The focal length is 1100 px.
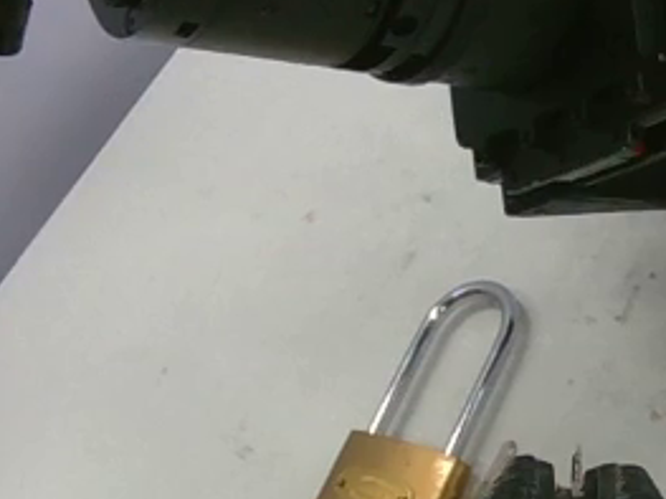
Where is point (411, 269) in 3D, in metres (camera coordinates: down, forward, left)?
(0.008, 0.465, -0.034)

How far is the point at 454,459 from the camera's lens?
375 millimetres

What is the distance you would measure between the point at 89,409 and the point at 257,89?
0.640 feet

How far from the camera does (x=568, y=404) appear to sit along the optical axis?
0.369 m

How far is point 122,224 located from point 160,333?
0.107 m

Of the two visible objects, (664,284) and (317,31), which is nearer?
(317,31)

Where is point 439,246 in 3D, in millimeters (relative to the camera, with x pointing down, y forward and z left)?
(-1, 461, -45)

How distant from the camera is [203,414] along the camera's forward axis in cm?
50.4

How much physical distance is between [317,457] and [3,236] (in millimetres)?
375

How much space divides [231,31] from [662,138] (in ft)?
0.350

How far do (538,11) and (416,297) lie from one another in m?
0.206

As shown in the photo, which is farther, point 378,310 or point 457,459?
point 378,310

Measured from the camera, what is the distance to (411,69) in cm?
26.3

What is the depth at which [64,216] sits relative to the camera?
699 millimetres

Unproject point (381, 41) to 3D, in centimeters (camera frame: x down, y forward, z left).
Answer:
(-4.5, 25.0, -1.2)

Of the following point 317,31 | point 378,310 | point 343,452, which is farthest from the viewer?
point 378,310

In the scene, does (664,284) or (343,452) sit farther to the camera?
(343,452)

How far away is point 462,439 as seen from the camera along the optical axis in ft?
1.276

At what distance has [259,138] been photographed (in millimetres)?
606

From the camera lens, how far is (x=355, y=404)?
441 millimetres

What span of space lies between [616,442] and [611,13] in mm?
149

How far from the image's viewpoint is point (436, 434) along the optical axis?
15.83 inches

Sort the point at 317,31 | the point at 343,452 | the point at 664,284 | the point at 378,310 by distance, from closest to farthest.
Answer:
the point at 317,31
the point at 664,284
the point at 343,452
the point at 378,310
